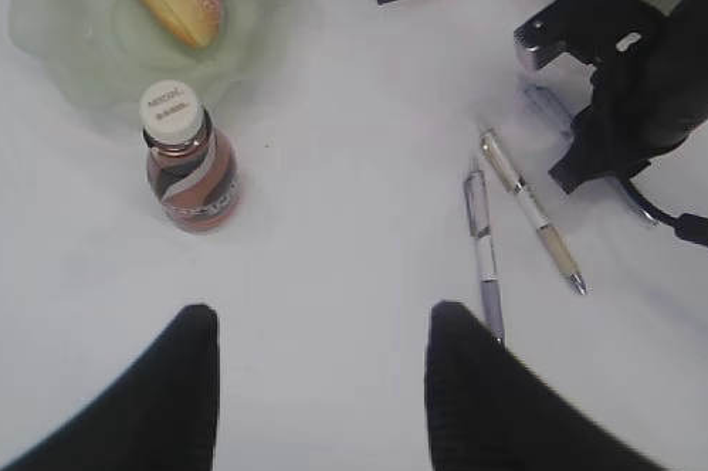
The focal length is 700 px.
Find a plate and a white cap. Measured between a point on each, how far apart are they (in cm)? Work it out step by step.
Plate: at (77, 19), depth ≈ 54.7 cm
White cap: at (169, 107), depth ≈ 36.5 cm
Difference across the image ≈ 13.7 cm
Depth difference = 54.7 − 36.5 = 18.2 cm
Distance = √(difference across the image² + depth difference²) = √(13.7² + 18.2²) = 22.8 cm
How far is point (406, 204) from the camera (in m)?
0.524
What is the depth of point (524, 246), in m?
0.518
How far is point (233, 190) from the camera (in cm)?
46.9
